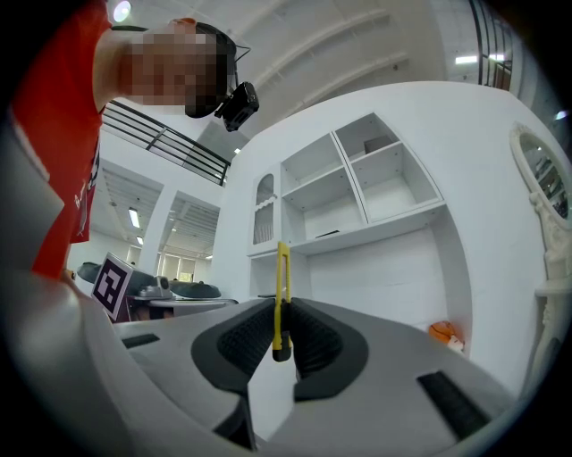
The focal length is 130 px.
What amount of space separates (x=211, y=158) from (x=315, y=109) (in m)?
2.16

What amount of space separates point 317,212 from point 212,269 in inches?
64.34

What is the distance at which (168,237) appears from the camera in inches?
130.47

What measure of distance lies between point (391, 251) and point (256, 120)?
4889mm

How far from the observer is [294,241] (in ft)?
2.42

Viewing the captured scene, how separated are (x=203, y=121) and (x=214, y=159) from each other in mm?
1349

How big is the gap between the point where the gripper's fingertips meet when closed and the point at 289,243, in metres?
0.59

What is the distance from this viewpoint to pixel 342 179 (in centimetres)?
63.7

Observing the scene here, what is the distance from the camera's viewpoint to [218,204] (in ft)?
6.63

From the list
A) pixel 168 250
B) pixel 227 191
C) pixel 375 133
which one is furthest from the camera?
pixel 168 250

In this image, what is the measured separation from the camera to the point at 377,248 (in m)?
0.57

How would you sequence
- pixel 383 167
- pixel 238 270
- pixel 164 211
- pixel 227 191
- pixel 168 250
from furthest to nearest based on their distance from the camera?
pixel 168 250
pixel 227 191
pixel 164 211
pixel 238 270
pixel 383 167

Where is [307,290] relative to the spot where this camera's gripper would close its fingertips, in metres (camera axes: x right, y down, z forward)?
(0.118, 0.302, 0.592)

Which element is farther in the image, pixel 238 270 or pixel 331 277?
pixel 238 270

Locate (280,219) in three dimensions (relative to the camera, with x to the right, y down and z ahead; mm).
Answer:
(-40, -38, 704)

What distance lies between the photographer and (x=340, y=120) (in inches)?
37.97

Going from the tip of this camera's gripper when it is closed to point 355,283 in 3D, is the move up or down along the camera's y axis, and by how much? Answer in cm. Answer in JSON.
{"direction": "down", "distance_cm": 22.6}

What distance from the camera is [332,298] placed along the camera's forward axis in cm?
63.2

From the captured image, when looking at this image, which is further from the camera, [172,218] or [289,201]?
[172,218]

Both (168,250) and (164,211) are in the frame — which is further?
(168,250)

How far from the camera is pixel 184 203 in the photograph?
1914 mm

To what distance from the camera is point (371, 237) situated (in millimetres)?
536

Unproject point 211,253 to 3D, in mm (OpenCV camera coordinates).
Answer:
(-3138, 1134, 5044)

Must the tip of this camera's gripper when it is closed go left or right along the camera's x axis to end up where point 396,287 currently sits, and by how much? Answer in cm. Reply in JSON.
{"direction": "right", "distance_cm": 48.2}

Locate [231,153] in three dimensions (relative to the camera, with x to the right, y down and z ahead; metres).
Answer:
(-1.664, -2.129, 3.502)

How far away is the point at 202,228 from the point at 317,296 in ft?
9.98

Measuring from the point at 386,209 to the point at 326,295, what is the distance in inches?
21.53
